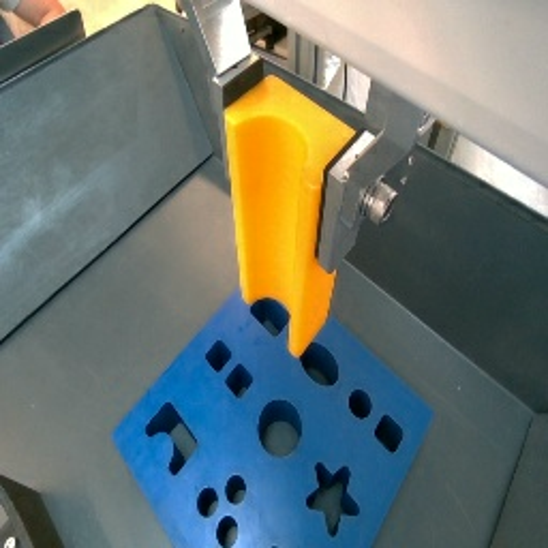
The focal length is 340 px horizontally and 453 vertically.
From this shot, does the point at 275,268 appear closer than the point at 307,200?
No

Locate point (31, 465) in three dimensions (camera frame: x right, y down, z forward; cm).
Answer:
(-26.2, 15.9, 36.5)

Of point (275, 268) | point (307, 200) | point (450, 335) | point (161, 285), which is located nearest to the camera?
point (307, 200)

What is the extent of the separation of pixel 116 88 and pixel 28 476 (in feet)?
1.36

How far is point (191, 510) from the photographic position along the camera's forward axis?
29.5cm

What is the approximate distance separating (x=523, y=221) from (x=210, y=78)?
30.1 cm

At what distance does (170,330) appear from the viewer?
1.430 ft

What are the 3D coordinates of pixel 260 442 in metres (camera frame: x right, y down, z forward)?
(-0.008, 0.130, 0.343)

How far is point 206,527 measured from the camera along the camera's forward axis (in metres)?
0.29

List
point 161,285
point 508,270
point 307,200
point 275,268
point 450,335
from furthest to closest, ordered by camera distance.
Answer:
point 161,285 > point 450,335 > point 508,270 > point 275,268 > point 307,200

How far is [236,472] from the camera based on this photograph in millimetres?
308

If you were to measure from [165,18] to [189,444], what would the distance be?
0.49 meters

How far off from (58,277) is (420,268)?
0.48 meters

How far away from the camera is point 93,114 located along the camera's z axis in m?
0.50

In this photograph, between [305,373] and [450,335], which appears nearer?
[305,373]

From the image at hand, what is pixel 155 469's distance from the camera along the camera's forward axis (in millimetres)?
311

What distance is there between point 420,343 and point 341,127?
0.35 m

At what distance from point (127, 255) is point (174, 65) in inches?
10.21

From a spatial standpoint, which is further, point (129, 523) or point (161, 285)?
point (161, 285)

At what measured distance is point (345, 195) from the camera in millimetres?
107

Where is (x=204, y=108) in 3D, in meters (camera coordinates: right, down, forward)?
(-0.107, -0.210, 0.562)

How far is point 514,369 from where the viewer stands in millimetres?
364

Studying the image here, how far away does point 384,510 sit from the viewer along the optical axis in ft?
0.95
